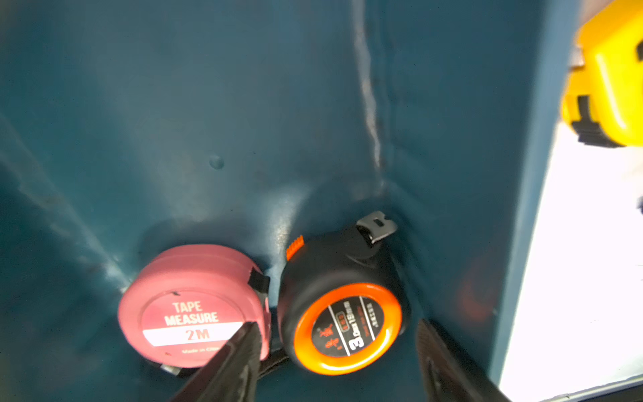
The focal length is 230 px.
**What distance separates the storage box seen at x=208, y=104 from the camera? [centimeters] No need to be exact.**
8

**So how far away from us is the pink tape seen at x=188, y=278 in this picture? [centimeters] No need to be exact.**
9

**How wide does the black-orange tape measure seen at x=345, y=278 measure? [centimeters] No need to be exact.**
5

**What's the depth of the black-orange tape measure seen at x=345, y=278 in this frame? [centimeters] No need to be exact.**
8

